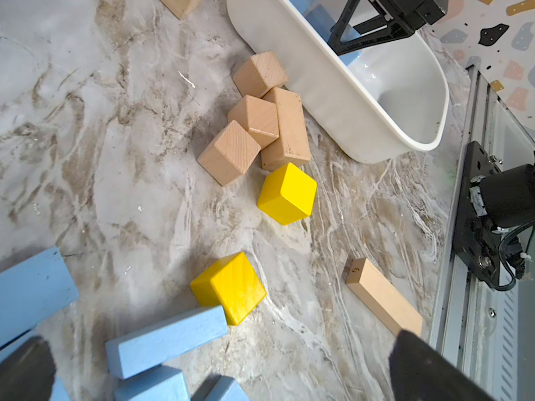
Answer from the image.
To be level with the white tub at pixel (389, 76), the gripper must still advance 345 millimetres.
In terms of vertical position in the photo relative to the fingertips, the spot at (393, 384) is further down.
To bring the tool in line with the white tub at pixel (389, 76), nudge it right.
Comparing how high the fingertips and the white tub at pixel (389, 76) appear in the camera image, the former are lower.
